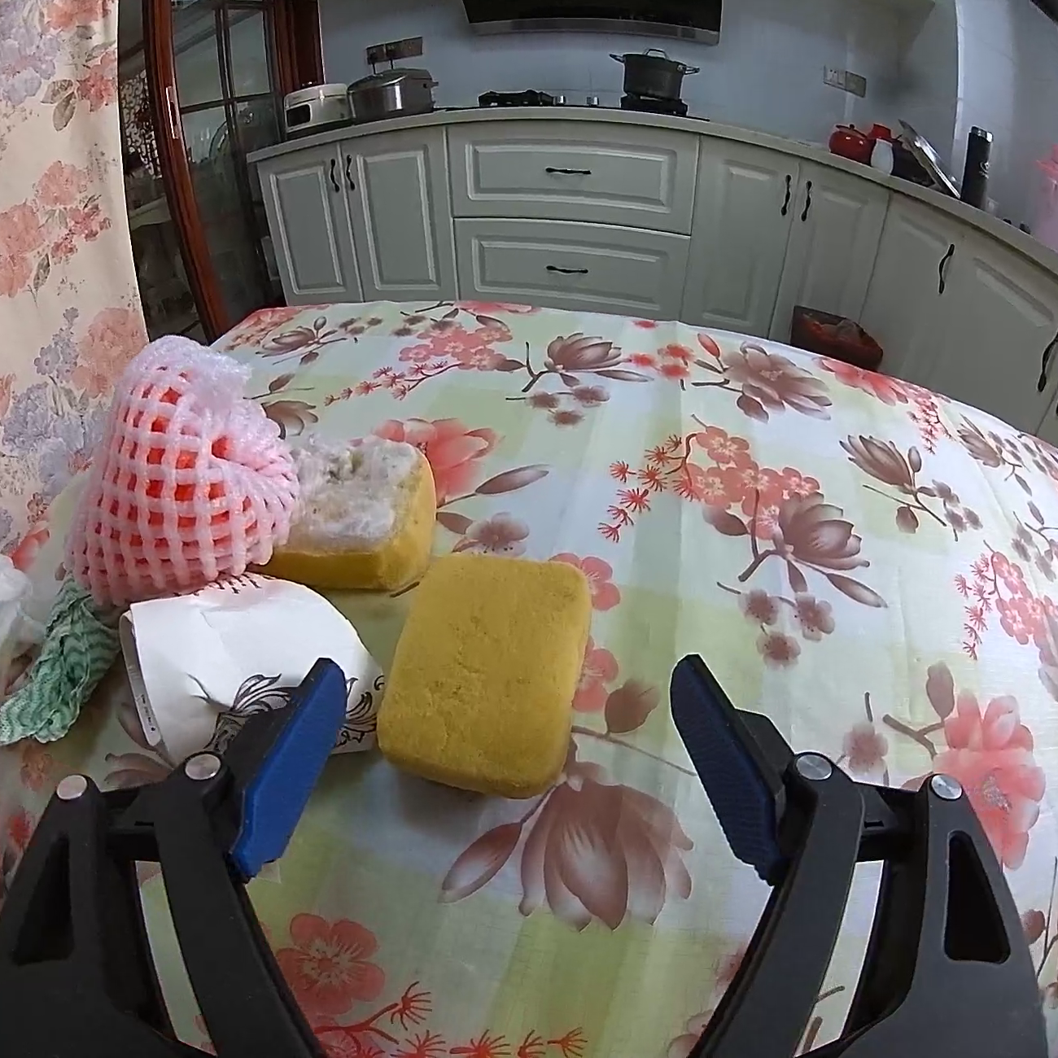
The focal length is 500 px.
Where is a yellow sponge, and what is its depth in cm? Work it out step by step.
Location: (485, 670)
Endpoints: (395, 655), (575, 687)
Apparent size = √((575 - 395)² + (687 - 655)²) = 183 px
Real size ≈ 4.7 cm
Depth = focal length · real size / apparent size = 500 · 4.7 / 183 = 12.8 cm
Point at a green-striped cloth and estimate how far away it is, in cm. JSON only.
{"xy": [82, 644], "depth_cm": 13.5}
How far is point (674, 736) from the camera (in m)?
0.138
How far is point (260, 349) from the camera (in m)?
0.333
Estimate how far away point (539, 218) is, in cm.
128.6
